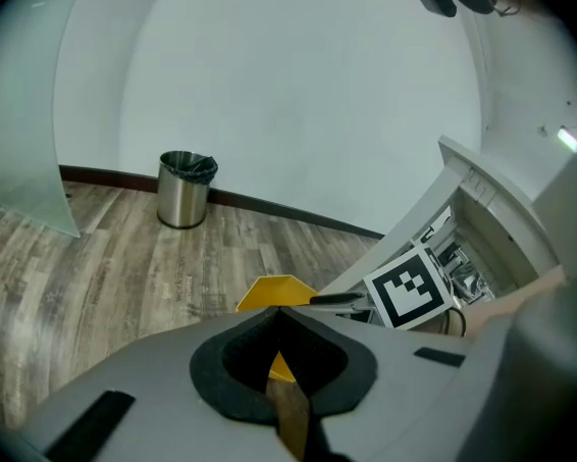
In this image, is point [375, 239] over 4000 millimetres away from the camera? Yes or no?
no
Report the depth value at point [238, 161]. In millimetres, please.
about 756 millimetres
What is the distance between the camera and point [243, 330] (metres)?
about 0.069 metres
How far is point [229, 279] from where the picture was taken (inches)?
about 22.8 inches
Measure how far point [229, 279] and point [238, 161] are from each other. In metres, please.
about 0.601 metres
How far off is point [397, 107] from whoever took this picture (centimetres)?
about 77.6 centimetres
